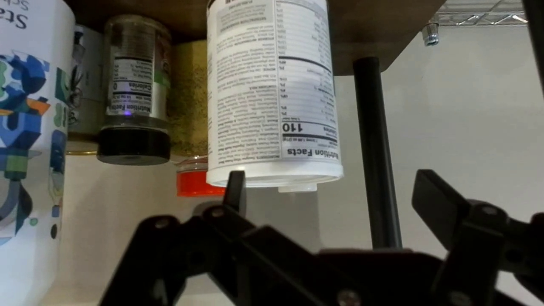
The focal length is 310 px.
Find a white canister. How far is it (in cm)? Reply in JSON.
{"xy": [272, 89], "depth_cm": 20.4}
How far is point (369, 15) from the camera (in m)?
0.279
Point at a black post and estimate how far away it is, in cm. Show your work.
Location: (376, 149)
Edges: (362, 155), (389, 152)
Size in pixels = sqrt((389 - 362)^2 + (155 - 152)^2) = 27 px
Physical size: about 2.8 cm
Distance from the camera = focal length * physical size / size in pixels = 310 * 2.8 / 27 = 32.1 cm
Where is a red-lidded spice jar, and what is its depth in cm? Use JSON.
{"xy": [187, 95], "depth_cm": 28.7}
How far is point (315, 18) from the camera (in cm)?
22.7
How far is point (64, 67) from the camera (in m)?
0.212
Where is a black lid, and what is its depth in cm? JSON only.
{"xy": [134, 146], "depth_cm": 24.2}
